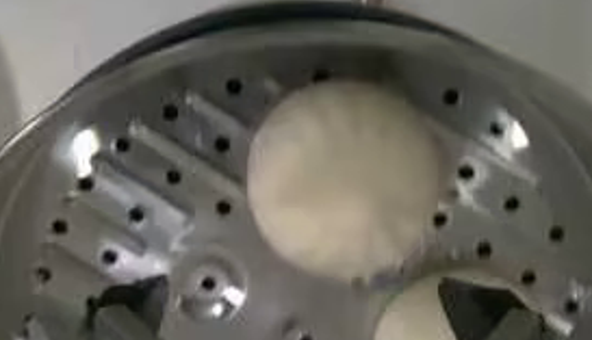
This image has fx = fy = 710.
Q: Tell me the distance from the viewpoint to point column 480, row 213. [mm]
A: Maybe 308 mm.
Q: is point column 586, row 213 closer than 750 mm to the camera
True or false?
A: True
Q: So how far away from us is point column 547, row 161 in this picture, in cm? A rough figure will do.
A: Looks like 30 cm.
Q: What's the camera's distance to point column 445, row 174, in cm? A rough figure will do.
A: About 30 cm from the camera.
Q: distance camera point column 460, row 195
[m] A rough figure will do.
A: 0.31 m or so.
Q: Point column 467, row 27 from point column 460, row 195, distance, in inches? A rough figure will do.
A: It's about 7 in.
